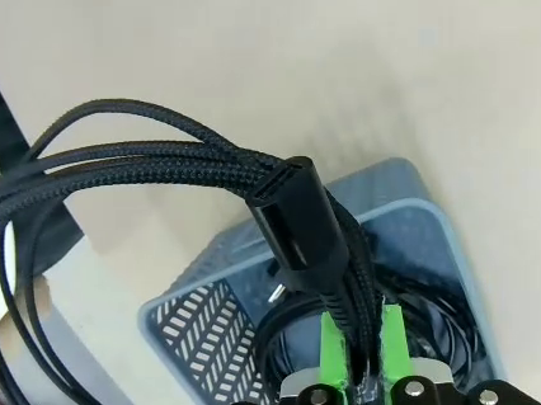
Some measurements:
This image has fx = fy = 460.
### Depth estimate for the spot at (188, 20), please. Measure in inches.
13.8

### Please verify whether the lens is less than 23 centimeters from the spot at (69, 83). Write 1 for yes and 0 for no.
0

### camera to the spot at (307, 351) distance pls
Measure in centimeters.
44.0

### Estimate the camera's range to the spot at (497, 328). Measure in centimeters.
39.1

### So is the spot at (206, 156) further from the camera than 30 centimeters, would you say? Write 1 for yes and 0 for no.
0

